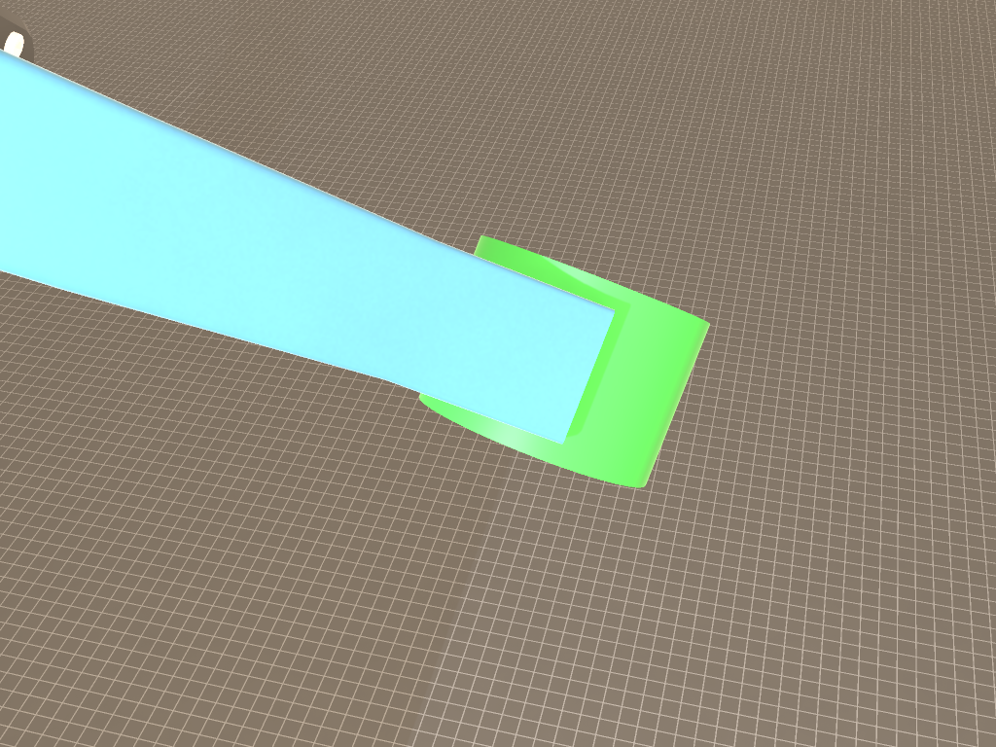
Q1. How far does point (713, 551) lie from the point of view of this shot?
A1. 1.39 m

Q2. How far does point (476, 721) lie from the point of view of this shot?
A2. 1.22 m

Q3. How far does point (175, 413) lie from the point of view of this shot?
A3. 1.59 m

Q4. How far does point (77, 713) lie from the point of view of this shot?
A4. 1.23 m

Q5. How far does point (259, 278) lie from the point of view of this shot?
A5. 0.16 m

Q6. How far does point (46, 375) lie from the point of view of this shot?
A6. 1.66 m

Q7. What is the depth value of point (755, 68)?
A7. 2.36 m

